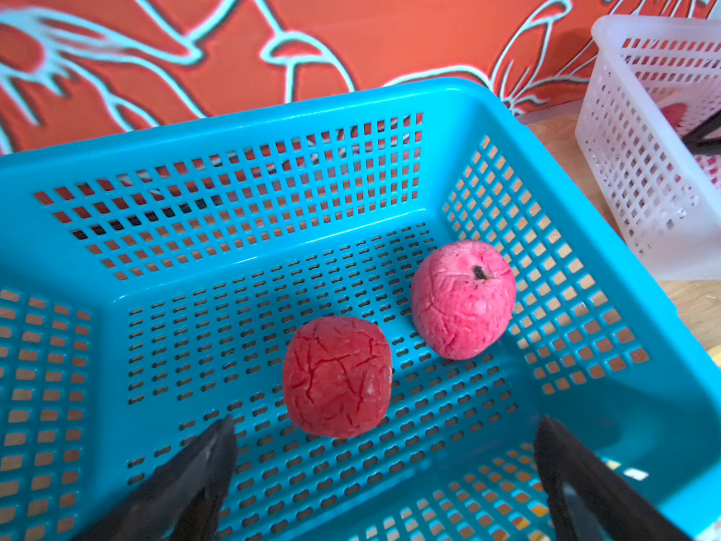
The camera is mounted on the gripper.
Depth to the pinker bare apple @ (x=463, y=299), please.
7.0 inches
the surface at (x=361, y=221) vs the darker bare apple @ (x=336, y=377), which is further away
the surface at (x=361, y=221)
Range to the surface at (x=630, y=359)?
5.9 inches
Quick one: depth of the surface at (x=45, y=172)?
7.2 inches
